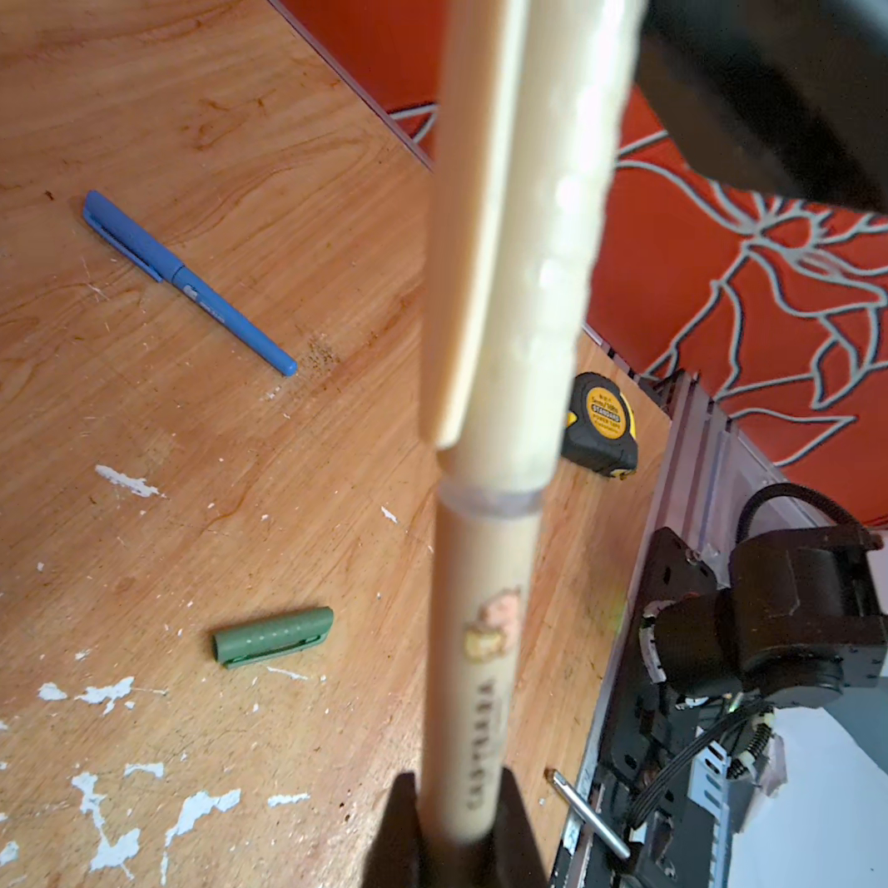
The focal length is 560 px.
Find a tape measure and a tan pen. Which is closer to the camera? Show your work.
Tape measure: at (597, 442), depth ≈ 42.5 cm
Tan pen: at (536, 60), depth ≈ 4.2 cm
Depths: 4.2 < 42.5
Closer: tan pen
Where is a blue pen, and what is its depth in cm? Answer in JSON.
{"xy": [136, 244], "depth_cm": 31.0}
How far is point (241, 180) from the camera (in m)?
0.381
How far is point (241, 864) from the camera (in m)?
0.236
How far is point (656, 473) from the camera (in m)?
0.501
